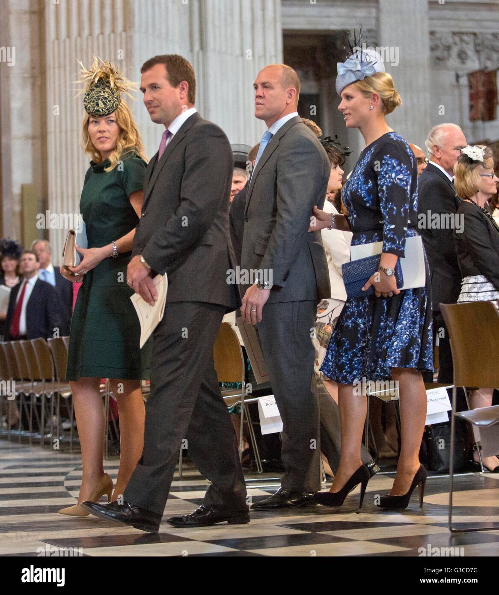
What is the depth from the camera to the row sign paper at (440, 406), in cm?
1080.5
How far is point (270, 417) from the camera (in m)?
10.617
